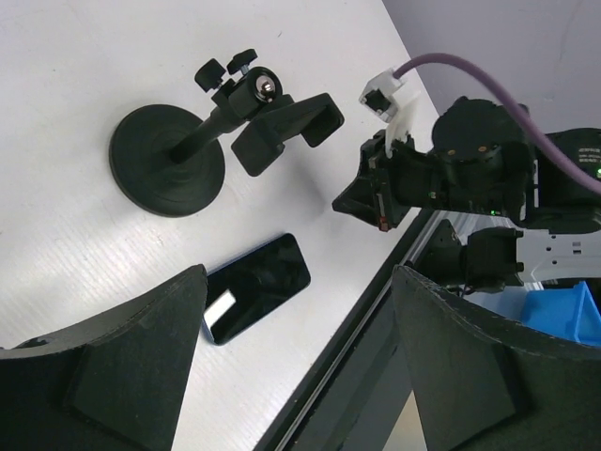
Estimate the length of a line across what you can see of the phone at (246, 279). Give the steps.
Real size ~ 7.0 cm
Opposite edges: (234, 261), (269, 313)
Size in pixels = sqrt((269 - 234)**2 + (313 - 261)**2) = 63 px
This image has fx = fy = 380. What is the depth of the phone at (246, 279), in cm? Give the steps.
Distance from the camera = focal length * real size / size in pixels = 380 * 7.0 / 63 = 42.2 cm
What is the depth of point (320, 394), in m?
0.45
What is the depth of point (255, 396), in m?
0.40
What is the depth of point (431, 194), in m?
0.37
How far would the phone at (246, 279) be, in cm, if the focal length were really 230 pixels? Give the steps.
Distance from the camera = focal length * real size / size in pixels = 230 * 7.0 / 63 = 25.6 cm
